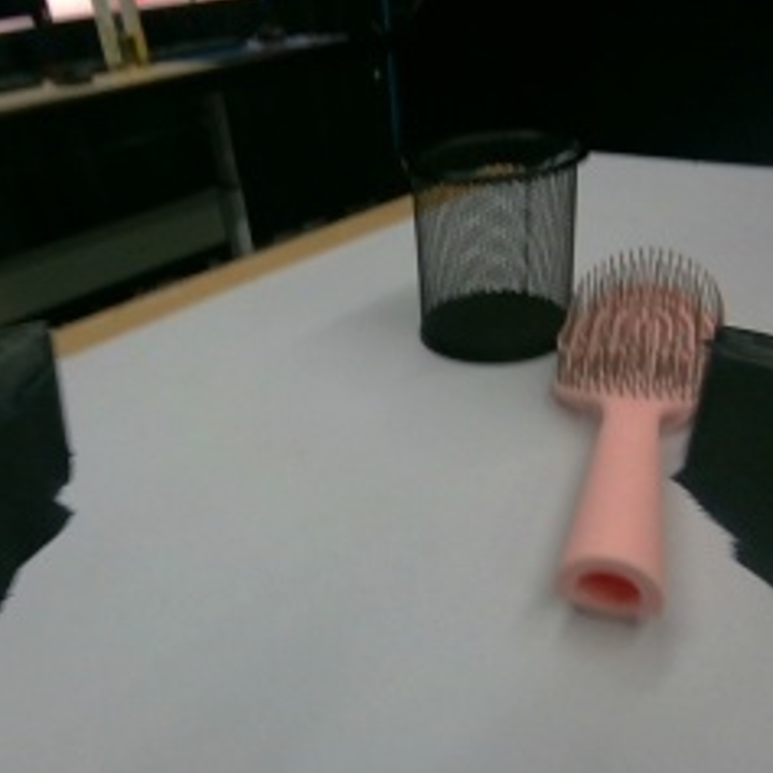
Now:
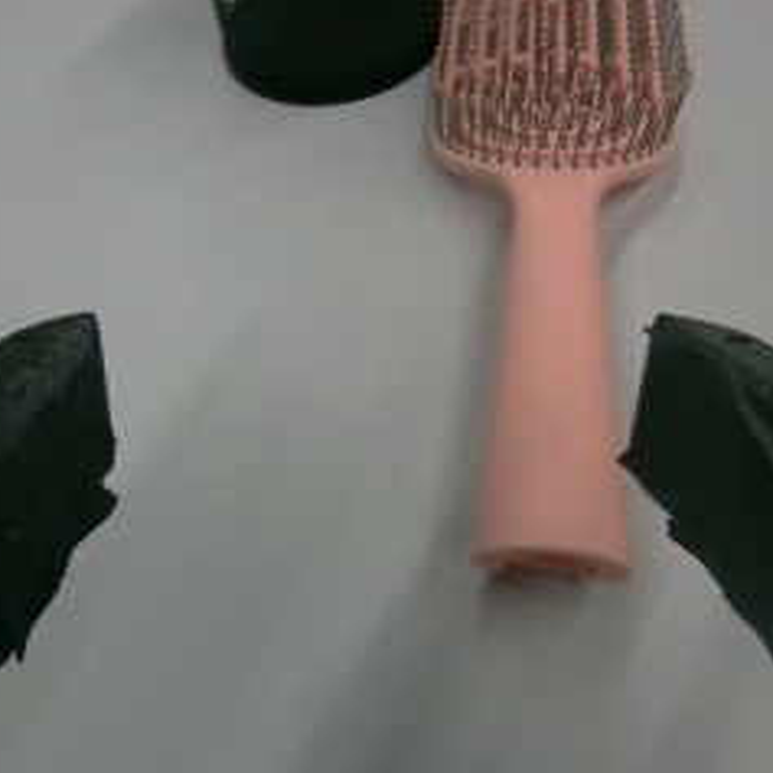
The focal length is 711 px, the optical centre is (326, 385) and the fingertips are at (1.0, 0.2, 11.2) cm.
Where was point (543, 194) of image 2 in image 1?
[621, 408]
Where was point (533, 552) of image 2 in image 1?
[595, 567]
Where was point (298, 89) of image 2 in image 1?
[466, 353]
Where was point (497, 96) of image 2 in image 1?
[598, 360]
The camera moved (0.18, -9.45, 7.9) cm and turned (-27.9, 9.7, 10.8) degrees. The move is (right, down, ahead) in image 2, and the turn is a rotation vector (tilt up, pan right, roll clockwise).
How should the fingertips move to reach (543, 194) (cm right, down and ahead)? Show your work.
Same point in image 1: (621, 408)
Lens distortion: small
With the camera's turn undone = (621, 408) rotated by (27.9, -9.7, -10.8) degrees = (479, -3)
Disparity in y = -3 - 194 = -197 px
Pixels from centre = -3 - 385 = -388 px
Depth = (focal length · move down - pixels from centre · move ahead) / disparity = (711 · (-9.45) - (-388) · 7.9) / (-197) = (-6718.95 - (-3065.2)) / (-197) = -3653.75 / (-197) = 18.5 cm
Right of the camera = (x - centre x) · depth / focal length = (543 - 326) · 18.5 / 711 = 5.6 cm
Down from the camera = (y - centre y) · depth / focal length = (194 - 385) · 18.5 / 711 = -5.0 cm
Offset = (right, down, depth) - fingertips = (5.6, -5.0, 18.5) - (1.0, 0.2, 11.2) = (4.6, -5.2, 7.3) cm
Would closing now pinch that exact spot? no
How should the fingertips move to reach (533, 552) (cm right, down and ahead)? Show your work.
Same point in image 1: (595, 567)
Lens distortion: small
With the camera's turn undone = (595, 567) rotated by (27.9, -9.7, -10.8) degrees = (461, 174)
Disparity in y = 174 - 552 = -378 px
Pixels from centre = 174 - 385 = -211 px
Depth = (focal length · move down - pixels from centre · move ahead) / disparity = (711 · (-9.45) - (-211) · 7.9) / (-378) = (-6718.95 - (-1666.9)) / (-378) = -5052.05 / (-378) = 13.4 cm
Right of the camera = (x - centre x) · depth / focal length = (533 - 326) · 13.4 / 711 = 3.9 cm
Down from the camera = (y - centre y) · depth / focal length = (552 - 385) · 13.4 / 711 = 3.1 cm
Offset = (right, down, depth) - fingertips = (3.9, 3.1, 13.4) - (1.0, 0.2, 11.2) = (2.9, 2.9, 2.2) cm
Would closing now pinch that exact spot? no
